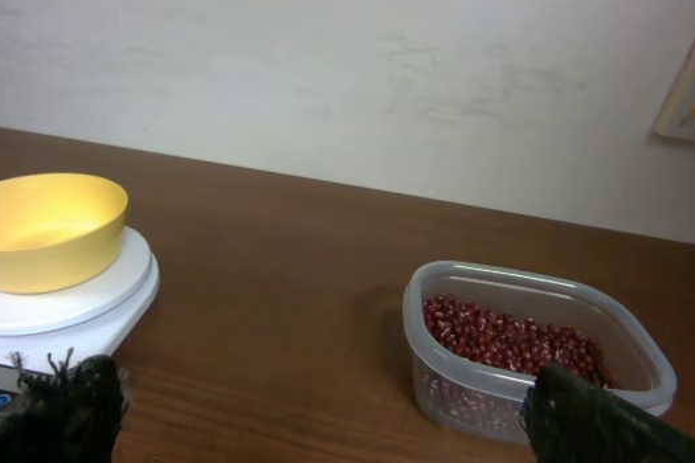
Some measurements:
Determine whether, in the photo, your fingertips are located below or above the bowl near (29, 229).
In the photo, the fingertips are below the bowl near (29, 229).
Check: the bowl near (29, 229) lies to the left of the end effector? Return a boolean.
True
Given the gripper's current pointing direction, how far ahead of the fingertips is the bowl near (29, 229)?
0.247 m more.
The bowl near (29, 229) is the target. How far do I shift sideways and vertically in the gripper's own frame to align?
The gripper should go 0.252 m left and 0.080 m down.
